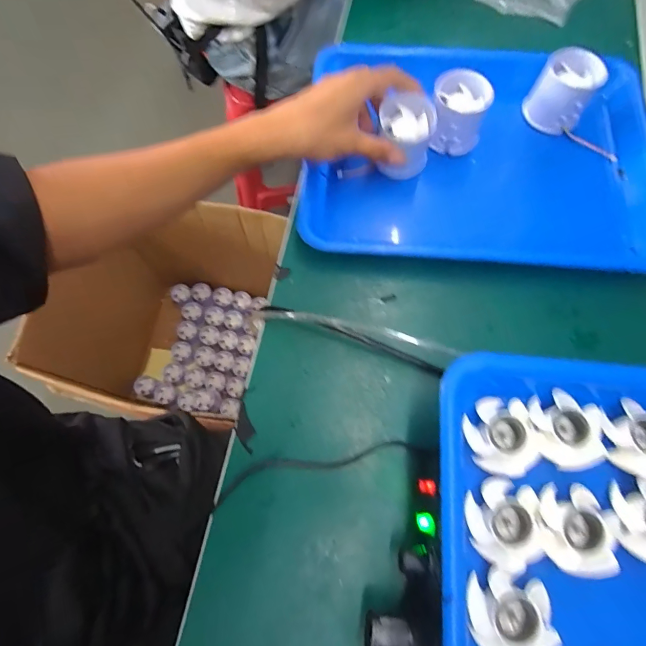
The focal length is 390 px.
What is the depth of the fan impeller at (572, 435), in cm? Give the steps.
Endpoints: (565, 391), (565, 471)
Physical size: about 4.9 cm
Size in pixels = 471 - 391 = 80 px
Depth = focal length * physical size / size in pixels = 390 * 4.9 / 80 = 23.9 cm
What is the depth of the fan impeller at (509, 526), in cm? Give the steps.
Endpoints: (505, 479), (506, 572)
Physical size: about 5.3 cm
Size in pixels = sqrt((506 - 505)^2 + (572 - 479)^2) = 93 px
Depth = focal length * physical size / size in pixels = 390 * 5.3 / 93 = 22.2 cm
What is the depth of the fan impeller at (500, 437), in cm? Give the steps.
Endpoints: (496, 397), (496, 475)
Physical size: about 4.8 cm
Size in pixels = 475 - 397 = 78 px
Depth = focal length * physical size / size in pixels = 390 * 4.8 / 78 = 24.0 cm
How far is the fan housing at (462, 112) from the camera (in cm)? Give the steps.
Endpoints: (461, 68), (461, 156)
Physical size: about 8.7 cm
Size in pixels = 156 - 68 = 88 px
Depth = focal length * physical size / size in pixels = 390 * 8.7 / 88 = 38.6 cm
